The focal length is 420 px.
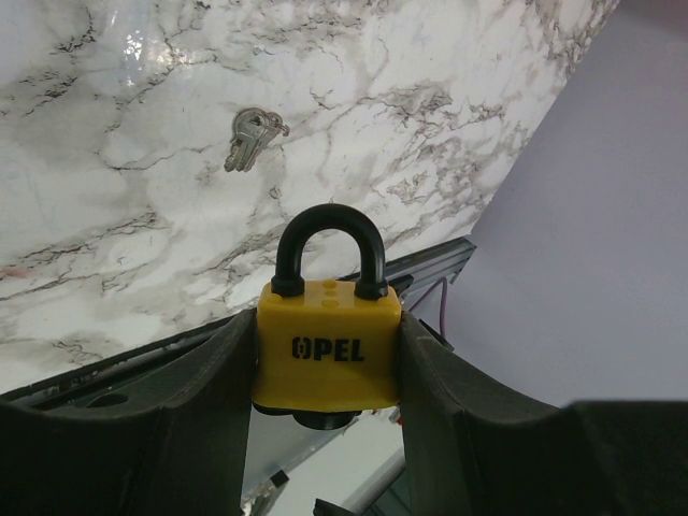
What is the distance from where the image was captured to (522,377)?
2.505ft

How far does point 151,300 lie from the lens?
280 mm

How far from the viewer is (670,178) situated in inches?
22.34

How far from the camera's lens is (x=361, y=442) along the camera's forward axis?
8.405ft

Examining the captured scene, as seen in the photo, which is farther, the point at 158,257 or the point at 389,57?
the point at 389,57

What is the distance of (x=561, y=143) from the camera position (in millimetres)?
641

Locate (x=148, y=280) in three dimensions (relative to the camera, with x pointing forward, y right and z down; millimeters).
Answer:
(266, -126, 11)

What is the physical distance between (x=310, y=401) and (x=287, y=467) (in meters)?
0.85

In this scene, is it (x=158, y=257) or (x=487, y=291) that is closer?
(x=158, y=257)

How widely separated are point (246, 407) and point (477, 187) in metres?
0.55

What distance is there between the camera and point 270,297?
12.6 centimetres

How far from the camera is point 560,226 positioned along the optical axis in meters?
0.67

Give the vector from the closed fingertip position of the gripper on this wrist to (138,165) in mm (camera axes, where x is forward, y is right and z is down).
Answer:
(62, -99, -68)

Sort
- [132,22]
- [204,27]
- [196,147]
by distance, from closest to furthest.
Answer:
[132,22]
[204,27]
[196,147]

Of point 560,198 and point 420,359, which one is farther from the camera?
point 560,198

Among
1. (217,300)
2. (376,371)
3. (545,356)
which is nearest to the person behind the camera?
(376,371)

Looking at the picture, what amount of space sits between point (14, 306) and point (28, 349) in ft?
0.12

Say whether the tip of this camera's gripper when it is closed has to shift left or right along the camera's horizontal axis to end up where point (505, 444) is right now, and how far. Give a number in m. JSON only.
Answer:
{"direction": "right", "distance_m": 0.024}

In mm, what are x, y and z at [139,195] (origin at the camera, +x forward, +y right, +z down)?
(223, -111, -36)

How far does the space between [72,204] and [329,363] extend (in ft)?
0.52

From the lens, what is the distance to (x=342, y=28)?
0.25 meters

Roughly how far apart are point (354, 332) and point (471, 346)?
0.75 meters

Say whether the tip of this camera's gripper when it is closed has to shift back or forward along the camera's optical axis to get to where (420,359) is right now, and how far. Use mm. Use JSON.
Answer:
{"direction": "back", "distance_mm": 54}

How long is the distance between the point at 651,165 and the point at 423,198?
35.1cm

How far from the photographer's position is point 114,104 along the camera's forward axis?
18.4cm

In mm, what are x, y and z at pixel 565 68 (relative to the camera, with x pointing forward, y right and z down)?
(546, 287, -255)

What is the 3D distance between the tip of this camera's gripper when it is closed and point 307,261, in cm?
24.8
